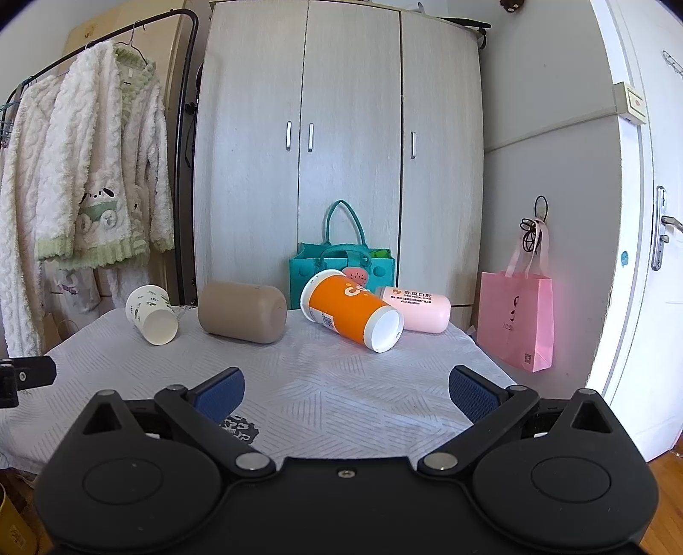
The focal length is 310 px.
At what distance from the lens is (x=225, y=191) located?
0.938 meters

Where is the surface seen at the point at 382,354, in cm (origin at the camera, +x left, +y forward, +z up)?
(-4.7, 39.2, -7.1)

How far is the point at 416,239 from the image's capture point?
1107 millimetres

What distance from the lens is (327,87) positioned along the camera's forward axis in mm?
902

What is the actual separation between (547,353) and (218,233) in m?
1.069

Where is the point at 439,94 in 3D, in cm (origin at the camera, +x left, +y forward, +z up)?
(-35.5, 97.1, 76.2)

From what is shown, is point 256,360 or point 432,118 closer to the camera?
point 256,360

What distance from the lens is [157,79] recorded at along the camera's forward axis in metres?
0.713

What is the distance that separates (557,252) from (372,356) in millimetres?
698

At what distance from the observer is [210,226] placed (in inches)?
37.73

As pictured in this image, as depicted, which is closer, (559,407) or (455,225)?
(559,407)

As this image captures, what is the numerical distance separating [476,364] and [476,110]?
1.103m

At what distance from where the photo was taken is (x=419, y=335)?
1.492 feet

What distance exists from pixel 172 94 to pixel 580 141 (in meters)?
1.353

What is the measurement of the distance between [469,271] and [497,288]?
0.854 ft

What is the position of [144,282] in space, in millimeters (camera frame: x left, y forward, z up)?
(696, 948, 55)

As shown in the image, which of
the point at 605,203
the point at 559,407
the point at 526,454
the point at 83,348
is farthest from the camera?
the point at 605,203

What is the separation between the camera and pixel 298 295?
88.5 cm

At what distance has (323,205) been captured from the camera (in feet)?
3.320

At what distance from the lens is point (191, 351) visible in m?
0.362

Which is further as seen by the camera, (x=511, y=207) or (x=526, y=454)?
(x=511, y=207)

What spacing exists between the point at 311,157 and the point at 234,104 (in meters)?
0.327

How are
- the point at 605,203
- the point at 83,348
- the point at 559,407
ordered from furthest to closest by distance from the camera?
the point at 605,203
the point at 83,348
the point at 559,407
